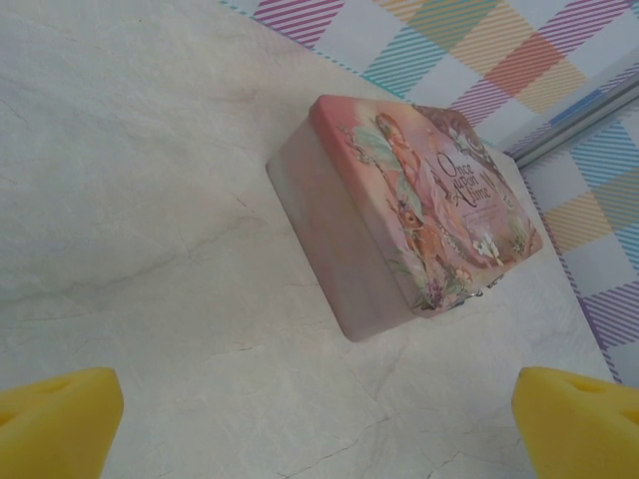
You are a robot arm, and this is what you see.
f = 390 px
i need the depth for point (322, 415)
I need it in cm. 26.7 cm
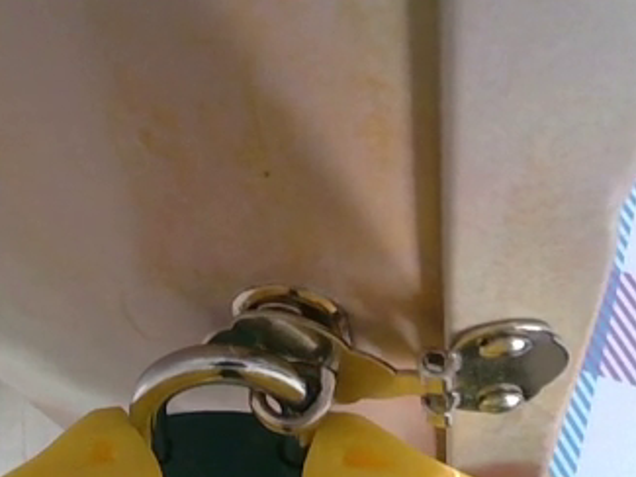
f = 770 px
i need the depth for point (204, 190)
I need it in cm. 6.9 cm
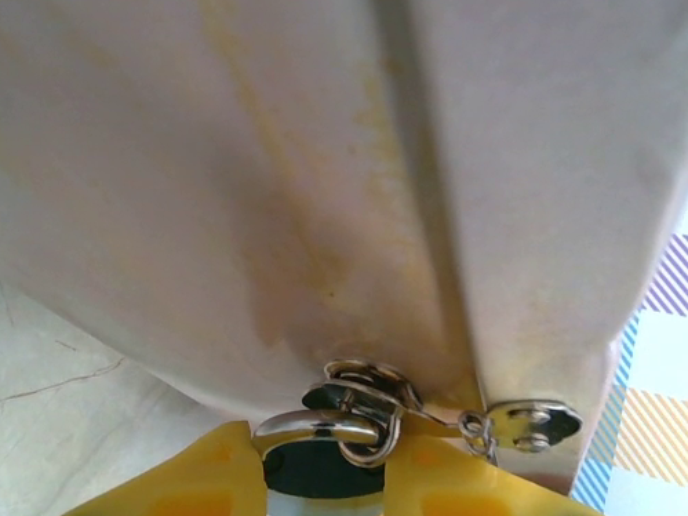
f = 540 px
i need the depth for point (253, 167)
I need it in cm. 5.9 cm
